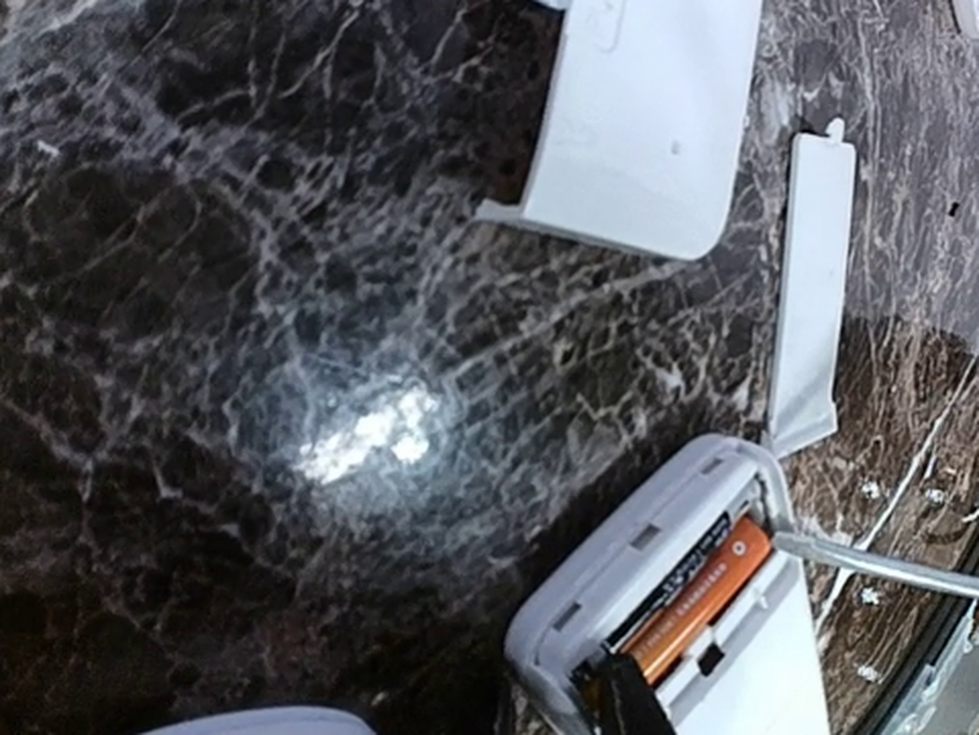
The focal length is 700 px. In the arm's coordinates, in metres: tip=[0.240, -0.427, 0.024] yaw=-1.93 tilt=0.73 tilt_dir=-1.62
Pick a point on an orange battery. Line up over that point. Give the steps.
Orange battery: at (657, 646)
Spot straight below the gripper: (560, 684)
Gap right in the picture ≈ 0.016 m
Gap up in the picture ≈ 0.001 m
Picture right, in the arm's axes = (cos(yaw), sin(yaw)) = (cos(-1.93), sin(-1.93)) = (-0.352, -0.936)
Picture up, in the arm's axes = (-sin(yaw), cos(yaw)) = (0.936, -0.352)
Move = gap right × picture right + gap up × picture up = 0.016 × (-0.352, -0.936) + 0.001 × (0.936, -0.352) = (-0.005, -0.015) m
New position = tip + move = (0.240, -0.427) + (-0.005, -0.015) = (0.235, -0.442) m
Length of the move = √((-0.005)² + (-0.015)²) = 0.016 m
Lined up before the move (within 0.02 m)? 0.016 < 0.02, so yes
